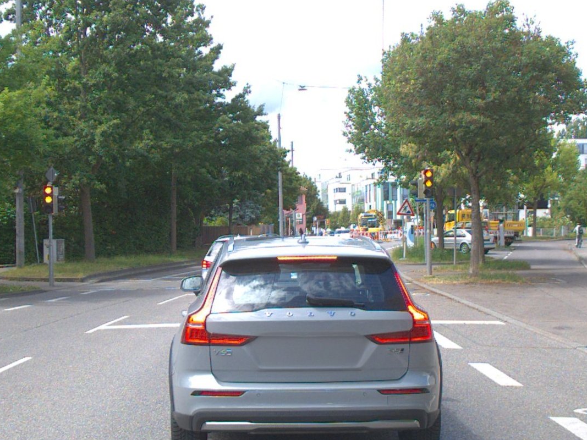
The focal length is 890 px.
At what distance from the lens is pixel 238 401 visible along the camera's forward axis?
17.4 ft

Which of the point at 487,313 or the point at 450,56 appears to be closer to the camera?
the point at 487,313

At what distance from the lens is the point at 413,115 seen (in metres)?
24.8

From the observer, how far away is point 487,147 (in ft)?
81.3

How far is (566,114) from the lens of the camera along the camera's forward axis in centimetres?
2350

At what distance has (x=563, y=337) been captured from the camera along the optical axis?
1296 centimetres

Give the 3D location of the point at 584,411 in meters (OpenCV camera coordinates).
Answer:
(2.55, 1.60, 7.90)

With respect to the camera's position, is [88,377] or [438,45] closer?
[88,377]

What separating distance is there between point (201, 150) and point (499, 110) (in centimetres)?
3295

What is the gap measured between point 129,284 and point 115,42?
11.7m

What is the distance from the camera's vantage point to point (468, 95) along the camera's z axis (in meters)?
22.9

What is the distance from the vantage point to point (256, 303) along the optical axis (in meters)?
6.00

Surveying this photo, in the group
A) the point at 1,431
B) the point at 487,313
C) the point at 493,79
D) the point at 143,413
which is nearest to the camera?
the point at 1,431

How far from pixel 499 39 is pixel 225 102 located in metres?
27.7

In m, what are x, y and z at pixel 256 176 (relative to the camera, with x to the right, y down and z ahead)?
(-2.48, -2.78, 59.24)

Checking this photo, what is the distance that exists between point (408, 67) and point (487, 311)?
930 centimetres

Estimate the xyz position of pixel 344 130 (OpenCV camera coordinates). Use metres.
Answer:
(2.46, -4.16, 43.66)

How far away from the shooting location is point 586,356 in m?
11.3

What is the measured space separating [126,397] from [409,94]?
16924 millimetres

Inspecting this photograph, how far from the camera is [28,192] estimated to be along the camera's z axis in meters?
40.0

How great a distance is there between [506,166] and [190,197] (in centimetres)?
2998

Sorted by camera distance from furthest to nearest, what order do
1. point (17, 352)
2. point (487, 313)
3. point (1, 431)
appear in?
1. point (487, 313)
2. point (17, 352)
3. point (1, 431)

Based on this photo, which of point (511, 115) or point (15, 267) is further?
point (15, 267)
